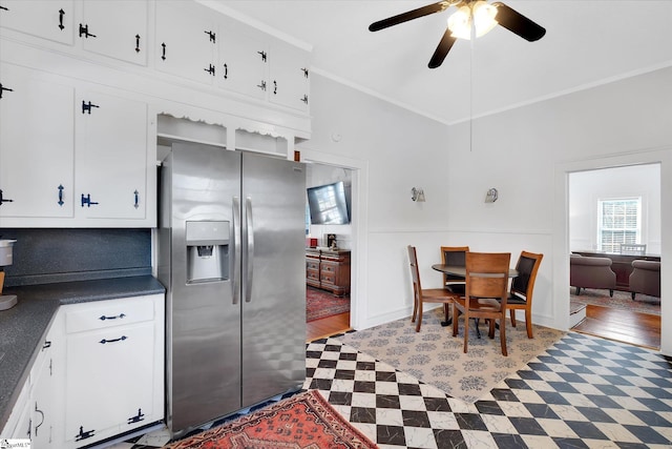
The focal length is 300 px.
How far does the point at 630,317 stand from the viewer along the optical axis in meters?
4.20

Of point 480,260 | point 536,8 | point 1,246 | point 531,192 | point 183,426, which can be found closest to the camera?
point 1,246

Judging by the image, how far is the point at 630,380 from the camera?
101 inches

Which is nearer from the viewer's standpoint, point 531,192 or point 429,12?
point 429,12

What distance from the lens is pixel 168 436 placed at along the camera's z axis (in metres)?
1.90

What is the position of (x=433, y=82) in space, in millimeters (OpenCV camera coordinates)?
(1139, -1663, 3561)

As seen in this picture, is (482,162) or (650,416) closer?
(650,416)

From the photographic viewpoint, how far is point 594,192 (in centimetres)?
779

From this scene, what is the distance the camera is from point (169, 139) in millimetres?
2285

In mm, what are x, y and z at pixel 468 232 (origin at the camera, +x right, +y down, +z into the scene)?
(2051, 130, 4688)

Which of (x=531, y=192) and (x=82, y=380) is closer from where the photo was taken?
(x=82, y=380)

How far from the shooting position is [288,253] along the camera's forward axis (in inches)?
90.1

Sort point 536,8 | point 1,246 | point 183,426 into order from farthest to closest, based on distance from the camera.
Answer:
point 536,8, point 183,426, point 1,246

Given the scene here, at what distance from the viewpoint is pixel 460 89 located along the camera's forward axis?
12.4 feet

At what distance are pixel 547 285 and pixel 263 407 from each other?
12.1ft

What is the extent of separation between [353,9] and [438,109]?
247 centimetres

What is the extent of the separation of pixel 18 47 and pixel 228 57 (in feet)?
3.90

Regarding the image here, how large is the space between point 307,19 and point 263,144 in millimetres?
1076

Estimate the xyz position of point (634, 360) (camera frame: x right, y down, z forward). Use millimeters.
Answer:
(2885, 1308, 2932)

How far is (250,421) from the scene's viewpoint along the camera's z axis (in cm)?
204

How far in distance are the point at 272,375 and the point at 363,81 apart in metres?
3.17

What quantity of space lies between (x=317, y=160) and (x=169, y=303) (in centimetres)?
205

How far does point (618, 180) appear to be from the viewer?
24.4 ft
